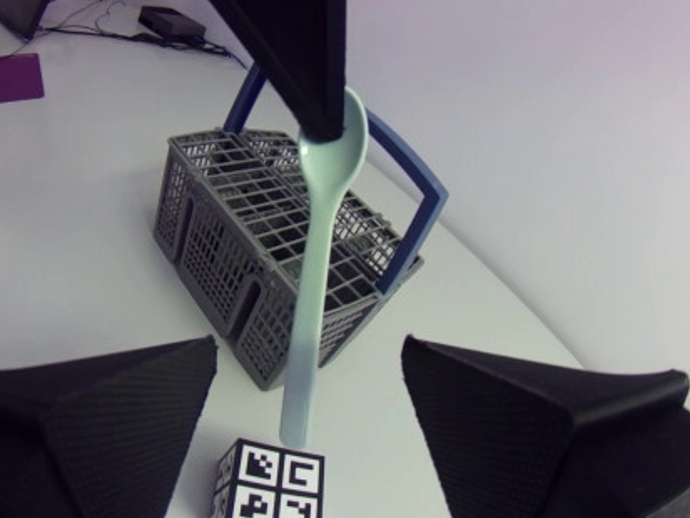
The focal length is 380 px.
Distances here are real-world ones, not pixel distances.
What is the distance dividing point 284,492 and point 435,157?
642 mm

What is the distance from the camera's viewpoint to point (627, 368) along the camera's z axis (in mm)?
567

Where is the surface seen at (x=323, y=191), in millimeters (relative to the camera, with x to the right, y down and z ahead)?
(-7, -23, 125)

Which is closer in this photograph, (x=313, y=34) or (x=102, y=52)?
(x=313, y=34)

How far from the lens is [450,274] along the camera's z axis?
598mm

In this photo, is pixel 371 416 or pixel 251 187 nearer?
pixel 251 187

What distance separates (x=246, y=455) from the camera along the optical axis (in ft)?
0.682

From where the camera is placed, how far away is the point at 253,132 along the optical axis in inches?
14.80

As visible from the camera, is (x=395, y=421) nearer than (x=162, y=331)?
No

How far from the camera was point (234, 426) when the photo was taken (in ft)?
0.901

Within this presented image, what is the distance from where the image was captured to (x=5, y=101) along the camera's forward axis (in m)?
0.386

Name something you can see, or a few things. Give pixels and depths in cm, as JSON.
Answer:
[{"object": "utensil", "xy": [316, 251], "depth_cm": 12.1}, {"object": "blue handle", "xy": [428, 204], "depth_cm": 24.5}]

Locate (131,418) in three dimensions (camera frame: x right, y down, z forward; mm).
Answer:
(-41, 31, 60)

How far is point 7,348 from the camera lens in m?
0.207

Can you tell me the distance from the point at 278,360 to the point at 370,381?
12.9 cm

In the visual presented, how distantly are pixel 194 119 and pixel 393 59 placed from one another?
40.5 centimetres

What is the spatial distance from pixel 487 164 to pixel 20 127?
773 millimetres

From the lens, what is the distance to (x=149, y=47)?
757 mm
